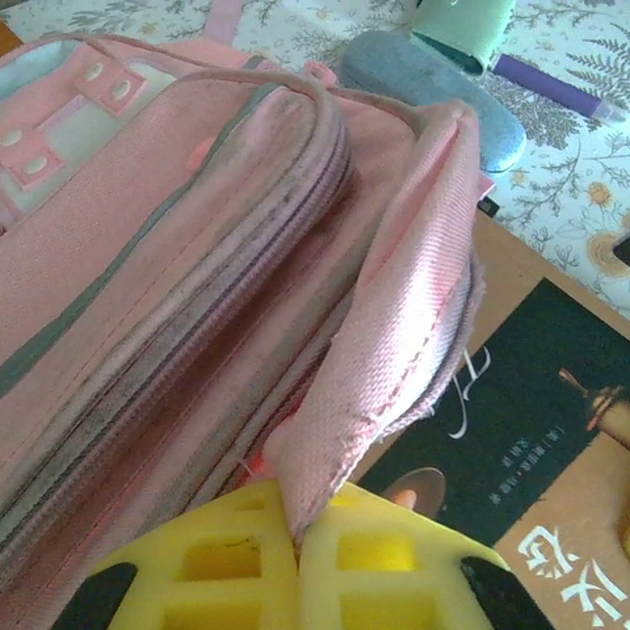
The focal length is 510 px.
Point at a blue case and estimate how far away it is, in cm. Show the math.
Location: (397, 68)
Opposite edges: (349, 44), (523, 149)
Span in pixels = sqrt((523 - 349)**2 + (149 - 44)**2) = 203 px
Actual span ~ 16.0 cm
Distance = focal length * actual span / span in pixels = 510 * 16.0 / 203 = 40.2 cm
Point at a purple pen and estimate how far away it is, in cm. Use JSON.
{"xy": [508, 66], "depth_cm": 43.8}
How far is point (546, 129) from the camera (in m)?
0.43
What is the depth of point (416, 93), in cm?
38.0
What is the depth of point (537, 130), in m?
0.42
